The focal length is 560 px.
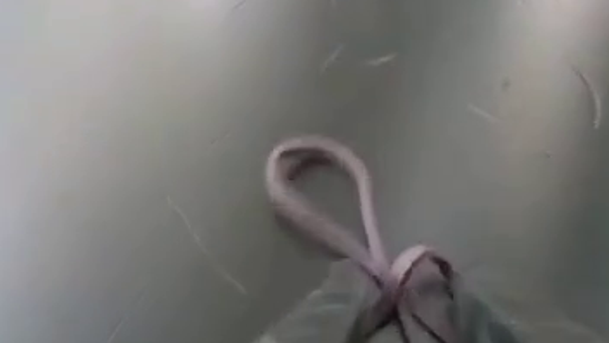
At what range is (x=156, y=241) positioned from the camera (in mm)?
88

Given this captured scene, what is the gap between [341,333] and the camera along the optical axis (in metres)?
0.074

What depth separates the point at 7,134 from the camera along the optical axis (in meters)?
0.104

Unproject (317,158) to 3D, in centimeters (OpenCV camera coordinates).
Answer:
(0.2, -0.2, 9.3)

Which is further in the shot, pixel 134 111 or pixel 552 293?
pixel 134 111

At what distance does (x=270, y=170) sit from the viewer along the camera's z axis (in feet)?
0.299

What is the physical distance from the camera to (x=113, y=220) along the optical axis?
0.297ft

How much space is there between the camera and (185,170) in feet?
0.308

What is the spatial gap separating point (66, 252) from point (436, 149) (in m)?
0.060

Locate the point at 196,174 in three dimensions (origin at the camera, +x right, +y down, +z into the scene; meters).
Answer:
(-0.017, 0.001, 0.093)

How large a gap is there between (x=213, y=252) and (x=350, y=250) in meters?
0.021

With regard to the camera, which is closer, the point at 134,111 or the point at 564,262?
the point at 564,262

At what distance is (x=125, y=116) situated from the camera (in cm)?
10.2

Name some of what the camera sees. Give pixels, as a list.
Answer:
- pale purple rubber band (355, 241)

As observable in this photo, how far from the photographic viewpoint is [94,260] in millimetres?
87
